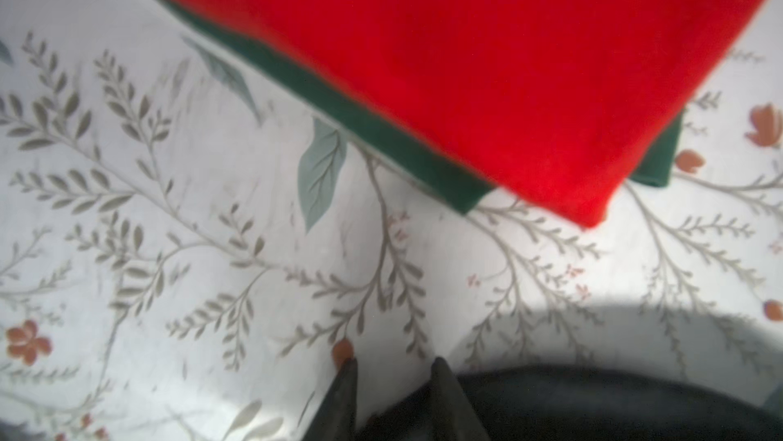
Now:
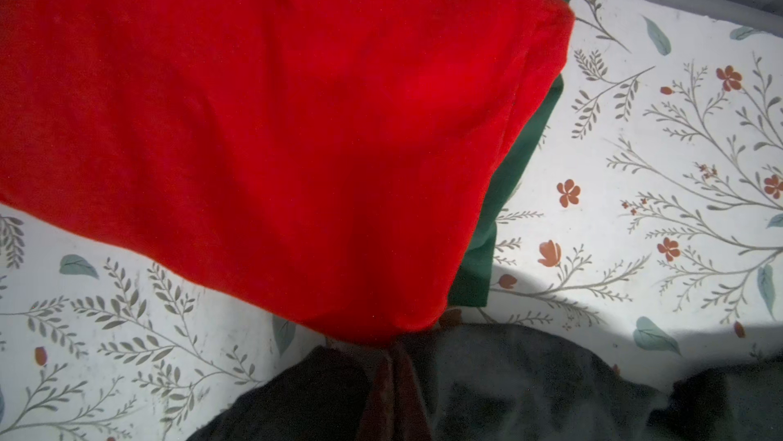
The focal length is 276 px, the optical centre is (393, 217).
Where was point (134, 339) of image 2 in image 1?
[70, 172]
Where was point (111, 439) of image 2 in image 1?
[30, 324]
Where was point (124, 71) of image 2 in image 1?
out of view
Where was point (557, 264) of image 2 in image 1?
[775, 145]
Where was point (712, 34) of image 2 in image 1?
out of view
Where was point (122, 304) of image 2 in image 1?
[51, 114]
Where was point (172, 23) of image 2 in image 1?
out of view
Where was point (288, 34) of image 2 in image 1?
out of view
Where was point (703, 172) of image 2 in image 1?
out of view
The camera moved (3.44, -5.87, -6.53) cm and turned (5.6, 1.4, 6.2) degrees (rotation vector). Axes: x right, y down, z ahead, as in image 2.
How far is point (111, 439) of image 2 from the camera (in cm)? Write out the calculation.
Same point in image 1: (30, 324)
Lens distortion: small, but non-square pixels can throw off triangulation
Depth: about 15.2 cm
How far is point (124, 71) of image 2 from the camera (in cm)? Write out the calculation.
Same point in image 1: out of view, so can't triangulate
Depth: about 11.5 cm
